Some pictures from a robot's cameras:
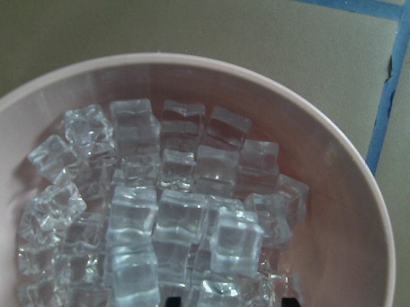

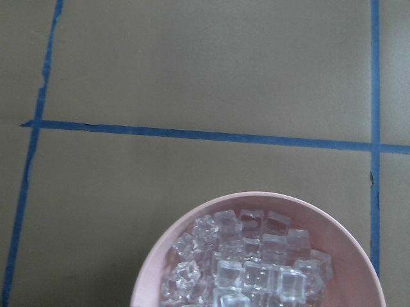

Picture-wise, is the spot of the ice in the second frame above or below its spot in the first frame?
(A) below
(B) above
(A) below
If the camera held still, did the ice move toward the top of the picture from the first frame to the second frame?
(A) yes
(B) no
(B) no
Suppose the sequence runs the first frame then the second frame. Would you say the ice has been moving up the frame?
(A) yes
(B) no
(B) no
